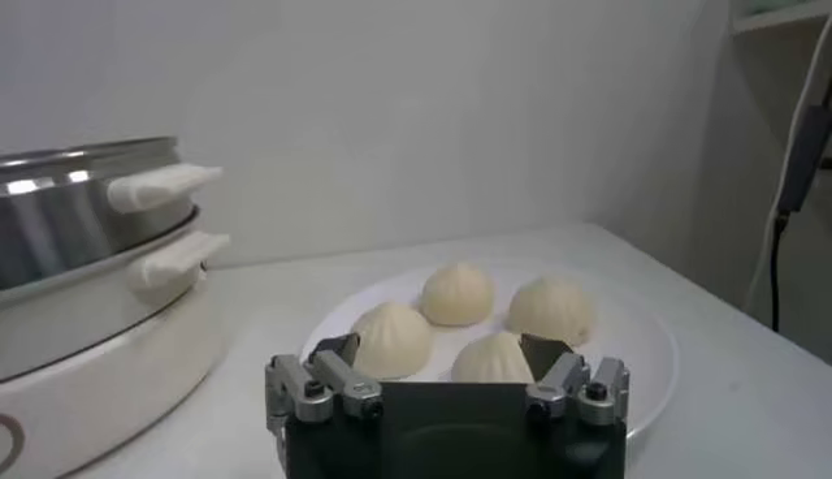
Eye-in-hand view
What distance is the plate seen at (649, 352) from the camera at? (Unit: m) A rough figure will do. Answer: About 0.36 m.
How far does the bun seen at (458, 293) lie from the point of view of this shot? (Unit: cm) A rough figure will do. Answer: Looks like 43 cm.
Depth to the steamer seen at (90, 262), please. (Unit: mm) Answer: 295 mm, roughly.
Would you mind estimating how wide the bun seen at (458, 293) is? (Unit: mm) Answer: 75 mm wide.
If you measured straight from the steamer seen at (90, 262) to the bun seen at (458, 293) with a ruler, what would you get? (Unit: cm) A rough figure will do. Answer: It's about 30 cm.
